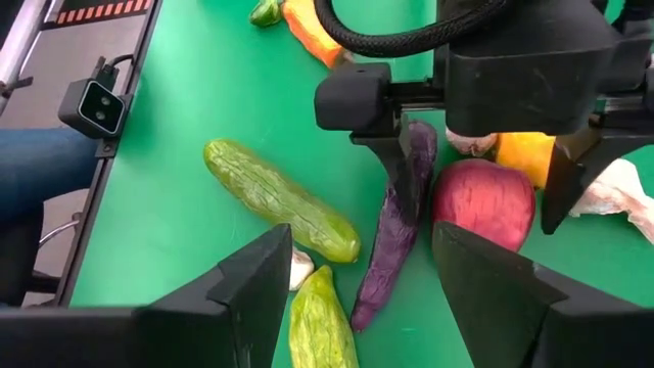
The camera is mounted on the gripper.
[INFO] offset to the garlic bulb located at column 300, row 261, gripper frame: 2.9 cm left, 8.6 cm down, 11.4 cm forward.
